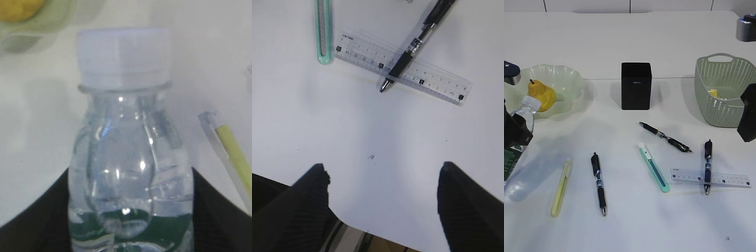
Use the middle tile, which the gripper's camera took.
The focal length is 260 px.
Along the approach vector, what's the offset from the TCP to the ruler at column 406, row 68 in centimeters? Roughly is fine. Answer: Roughly 19 cm.
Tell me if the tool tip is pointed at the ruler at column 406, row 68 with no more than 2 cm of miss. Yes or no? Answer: No.
